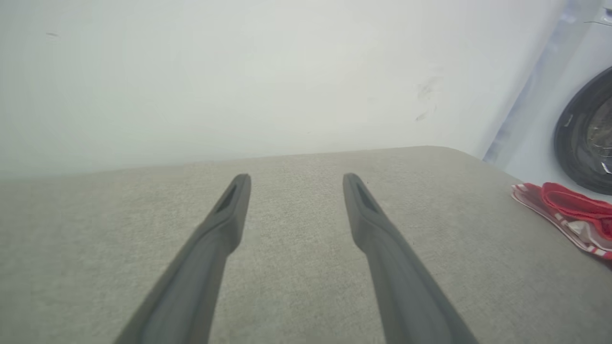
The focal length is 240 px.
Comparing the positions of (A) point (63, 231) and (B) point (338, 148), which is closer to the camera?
(A) point (63, 231)

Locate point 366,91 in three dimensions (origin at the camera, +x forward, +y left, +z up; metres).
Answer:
(0.611, -0.162, 0.183)

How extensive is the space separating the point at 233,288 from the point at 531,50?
3.684ft

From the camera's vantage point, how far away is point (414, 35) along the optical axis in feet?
1.919

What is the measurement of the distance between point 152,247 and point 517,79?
1.144m

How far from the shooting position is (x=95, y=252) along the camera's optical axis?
19.9 centimetres

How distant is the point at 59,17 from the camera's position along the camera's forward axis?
1.101 feet

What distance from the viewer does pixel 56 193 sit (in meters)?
0.263

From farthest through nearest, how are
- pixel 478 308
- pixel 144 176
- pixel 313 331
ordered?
1. pixel 144 176
2. pixel 478 308
3. pixel 313 331

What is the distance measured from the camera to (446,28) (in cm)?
60.9

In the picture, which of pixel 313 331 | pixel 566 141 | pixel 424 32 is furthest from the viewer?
pixel 566 141

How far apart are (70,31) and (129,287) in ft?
1.369

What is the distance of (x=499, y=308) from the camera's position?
202mm

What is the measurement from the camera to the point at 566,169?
80.4 cm

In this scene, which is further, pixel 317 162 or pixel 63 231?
pixel 317 162

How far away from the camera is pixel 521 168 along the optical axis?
902 millimetres

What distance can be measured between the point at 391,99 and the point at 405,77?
0.066 m

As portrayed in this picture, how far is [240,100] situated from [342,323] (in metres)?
0.445

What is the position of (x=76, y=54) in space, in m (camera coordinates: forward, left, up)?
(0.365, 0.369, 0.174)

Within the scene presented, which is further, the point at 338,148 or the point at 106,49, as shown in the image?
the point at 338,148

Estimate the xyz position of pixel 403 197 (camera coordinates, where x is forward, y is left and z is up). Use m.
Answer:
(0.331, -0.140, -0.050)

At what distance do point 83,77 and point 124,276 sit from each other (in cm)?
38.3

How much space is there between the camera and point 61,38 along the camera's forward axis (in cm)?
34.8
